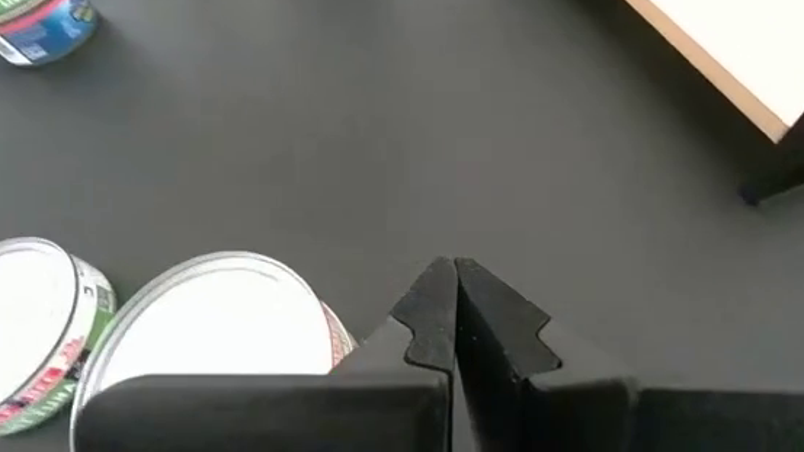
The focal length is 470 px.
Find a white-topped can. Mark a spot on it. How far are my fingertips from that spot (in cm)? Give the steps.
Where the fingertips would meet: at (455, 274), depth ~ 10.9 cm
White-topped can: at (227, 316), depth ~ 15.9 cm
Forward = object depth - fingertip depth = 15.9 - 10.9 = 5.0 cm
Right of the fingertips ~ -7.2 cm
Down from the fingertips ~ 2.3 cm
Straight-line distance = sqrt(forward**2 + right**2 + down**2) = sqrt(5.0**2 + (-7.2)**2 + 2.3**2) = 9.1 cm
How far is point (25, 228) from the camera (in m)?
0.280
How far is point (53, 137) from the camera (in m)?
0.323
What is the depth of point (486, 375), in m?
0.076
